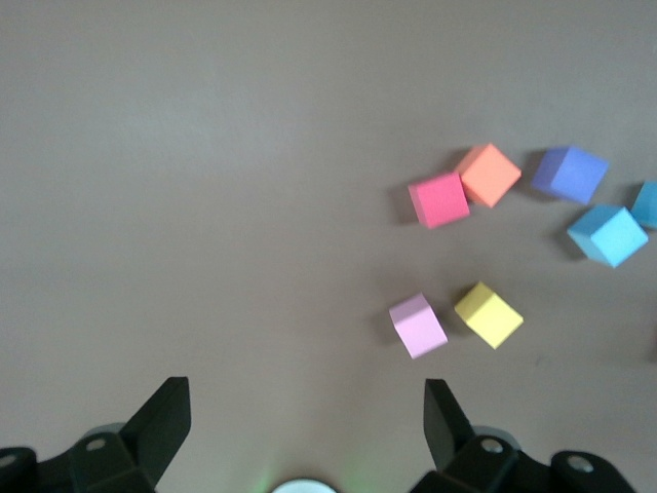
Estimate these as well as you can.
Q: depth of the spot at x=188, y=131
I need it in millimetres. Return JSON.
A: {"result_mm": 588}
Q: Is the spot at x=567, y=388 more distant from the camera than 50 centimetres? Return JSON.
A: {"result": true}
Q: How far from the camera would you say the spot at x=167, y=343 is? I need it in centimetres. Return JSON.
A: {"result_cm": 65.8}
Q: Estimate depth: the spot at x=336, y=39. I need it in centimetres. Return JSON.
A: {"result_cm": 56.1}
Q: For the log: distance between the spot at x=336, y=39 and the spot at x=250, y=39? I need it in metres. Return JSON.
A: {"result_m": 0.121}
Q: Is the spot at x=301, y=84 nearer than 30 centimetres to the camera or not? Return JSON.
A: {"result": false}
